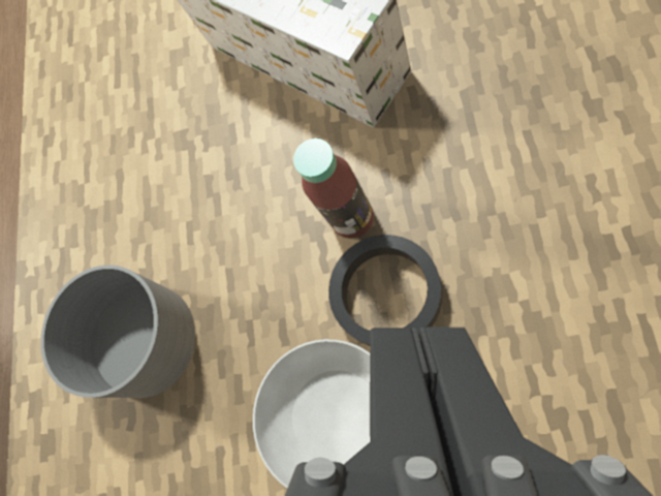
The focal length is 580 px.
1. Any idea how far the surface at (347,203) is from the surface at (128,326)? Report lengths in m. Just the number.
0.267
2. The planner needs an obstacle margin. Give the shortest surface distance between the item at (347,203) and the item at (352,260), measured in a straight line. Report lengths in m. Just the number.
0.013
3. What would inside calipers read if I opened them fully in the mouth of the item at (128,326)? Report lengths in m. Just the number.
0.110
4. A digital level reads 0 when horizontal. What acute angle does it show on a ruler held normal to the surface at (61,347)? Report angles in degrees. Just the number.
2
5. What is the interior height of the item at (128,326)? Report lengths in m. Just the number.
0.070
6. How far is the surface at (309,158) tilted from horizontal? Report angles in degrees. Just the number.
0
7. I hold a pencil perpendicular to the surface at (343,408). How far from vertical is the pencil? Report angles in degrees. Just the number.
0
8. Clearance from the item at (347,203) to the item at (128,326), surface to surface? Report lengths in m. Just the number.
0.161
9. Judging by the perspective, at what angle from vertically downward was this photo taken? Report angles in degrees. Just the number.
22
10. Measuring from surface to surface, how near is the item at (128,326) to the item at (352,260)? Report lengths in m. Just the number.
0.141
